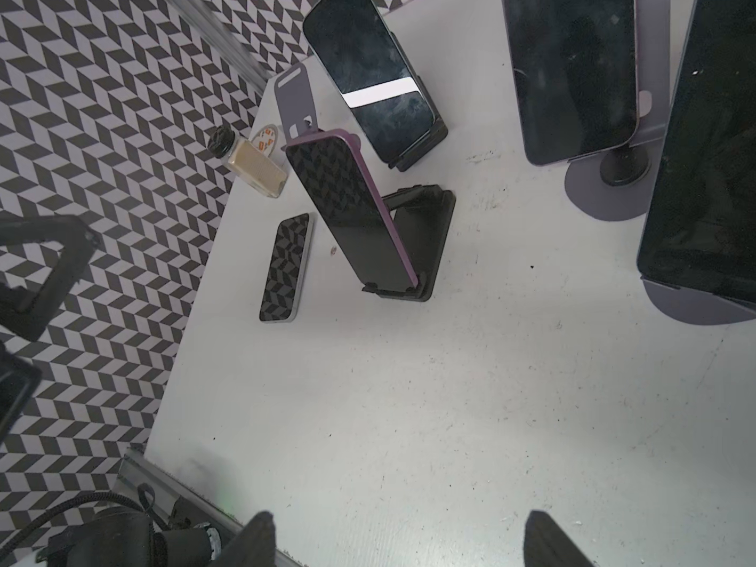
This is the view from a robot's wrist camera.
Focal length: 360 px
To make the purple phone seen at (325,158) as far from the camera as the bottle seen at (229,146), which way would the purple phone need to move, toward the camera or away from the camera? away from the camera
Would the purple phone need a longer hook than the bottle seen at (229,146) to pull it in to the camera? no
